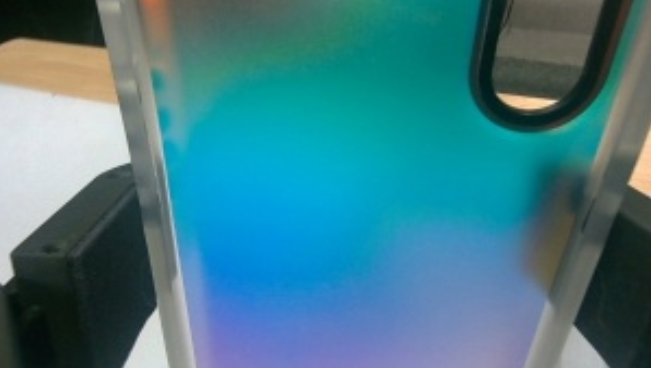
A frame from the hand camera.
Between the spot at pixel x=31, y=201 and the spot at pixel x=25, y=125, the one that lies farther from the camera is the spot at pixel x=25, y=125.
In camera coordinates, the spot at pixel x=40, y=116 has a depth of 0.427 metres.
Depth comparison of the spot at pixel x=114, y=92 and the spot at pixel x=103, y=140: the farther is the spot at pixel x=114, y=92.
